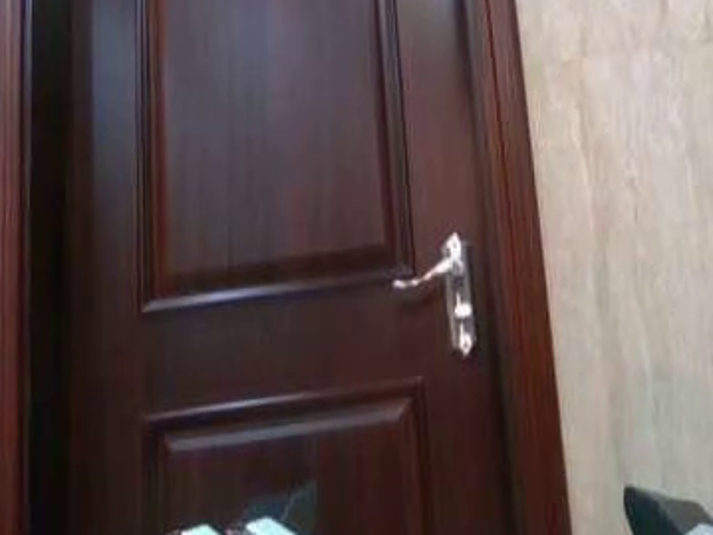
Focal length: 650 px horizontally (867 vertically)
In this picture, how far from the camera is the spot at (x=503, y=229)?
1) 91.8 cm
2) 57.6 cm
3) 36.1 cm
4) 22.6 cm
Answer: 1
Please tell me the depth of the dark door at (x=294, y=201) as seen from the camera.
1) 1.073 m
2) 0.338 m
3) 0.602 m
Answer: 1
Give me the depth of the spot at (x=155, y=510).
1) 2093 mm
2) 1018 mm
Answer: 2
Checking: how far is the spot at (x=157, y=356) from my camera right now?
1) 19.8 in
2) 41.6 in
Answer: 2
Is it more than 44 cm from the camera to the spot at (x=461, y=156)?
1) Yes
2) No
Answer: 1
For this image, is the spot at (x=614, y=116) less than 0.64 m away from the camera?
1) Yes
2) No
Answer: 2
